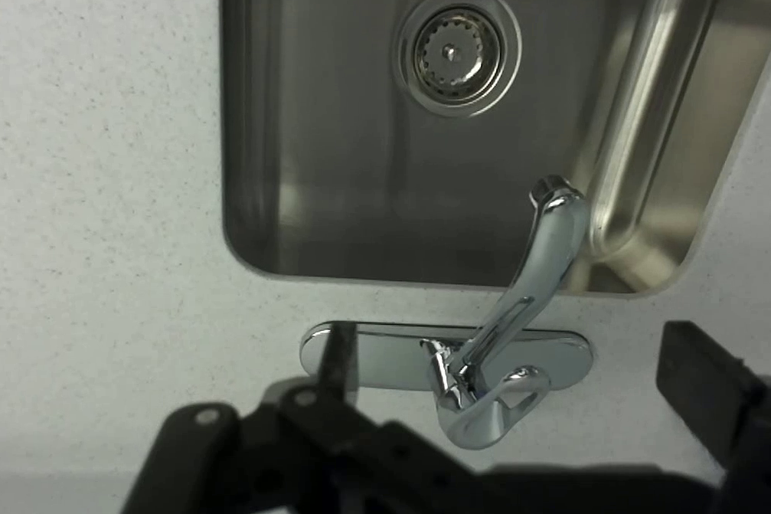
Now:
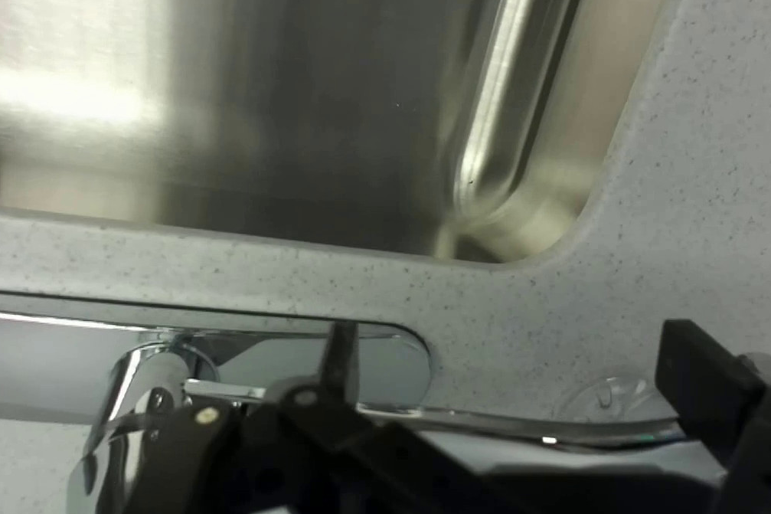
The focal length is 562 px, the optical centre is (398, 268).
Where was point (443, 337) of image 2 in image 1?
[598, 337]
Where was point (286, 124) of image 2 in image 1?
[478, 200]
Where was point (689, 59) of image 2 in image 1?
[748, 175]
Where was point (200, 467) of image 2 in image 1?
on the gripper
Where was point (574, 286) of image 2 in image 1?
[680, 304]
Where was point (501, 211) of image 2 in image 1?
[623, 250]
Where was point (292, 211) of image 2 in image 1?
[481, 254]
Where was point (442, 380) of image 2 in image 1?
[596, 363]
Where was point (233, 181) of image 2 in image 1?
[444, 239]
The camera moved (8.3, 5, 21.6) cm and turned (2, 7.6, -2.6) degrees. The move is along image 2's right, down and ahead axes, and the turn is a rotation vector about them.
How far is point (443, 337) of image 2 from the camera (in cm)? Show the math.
Match in image 1: (598, 337)
Lens distortion: small
Corrected for the turn = (598, 337) rotated by (-2, -7.6, 2.6) degrees = (515, 361)
Parallax in x = 515 - 443 = 72 px
Pixels from centre = 515 - 398 = 117 px
Depth = (focal length * move right - pixels from centre * move ahead) / parallax = (562 * 8.3 - 117 * 21.6) / 72 = (4664.6 - 2527.2) / 72 = 2137.4 / 72 = 29.7 cm
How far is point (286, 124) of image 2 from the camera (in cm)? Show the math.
Match in image 1: (478, 200)
Lens distortion: small
Corrected for the turn = (478, 200) rotated by (-2, -7.6, 2.6) degrees = (405, 222)
Parallax in x = 405 - 286 = 119 px
Pixels from centre = 405 - 398 = 7 px
Depth = (focal length * move right - pixels from centre * move ahead) / parallax = (562 * 8.3 - 7 * 21.6) / 119 = (4664.6 - 151.2) / 119 = 4513.4 / 119 = 37.9 cm
